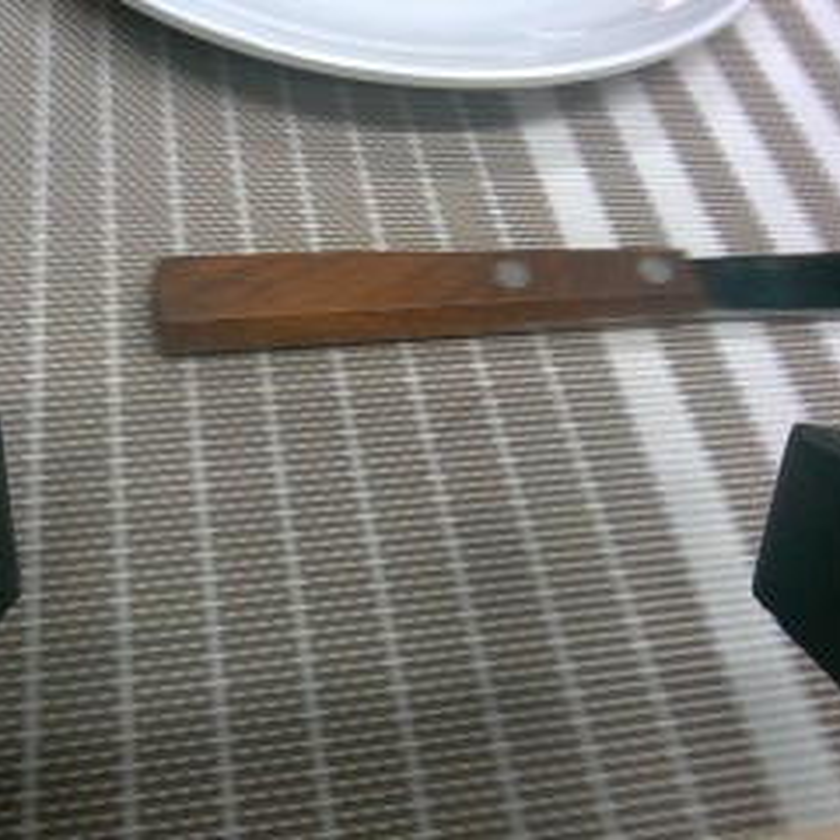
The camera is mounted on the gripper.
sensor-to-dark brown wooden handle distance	0.133 m.
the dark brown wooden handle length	0.104 m.
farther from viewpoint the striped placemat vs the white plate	The white plate.
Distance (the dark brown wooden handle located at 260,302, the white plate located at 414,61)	0.059 m.
